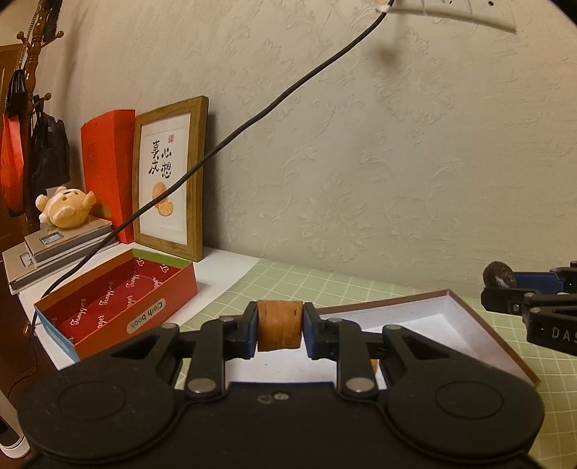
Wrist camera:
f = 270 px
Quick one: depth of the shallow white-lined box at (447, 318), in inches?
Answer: 13.3 in
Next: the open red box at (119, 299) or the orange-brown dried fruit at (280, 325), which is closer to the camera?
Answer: the orange-brown dried fruit
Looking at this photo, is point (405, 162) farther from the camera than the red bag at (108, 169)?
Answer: no
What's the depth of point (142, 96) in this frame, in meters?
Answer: 0.587 m
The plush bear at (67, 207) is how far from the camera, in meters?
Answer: 0.552 m
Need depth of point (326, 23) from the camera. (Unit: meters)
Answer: 0.350 m
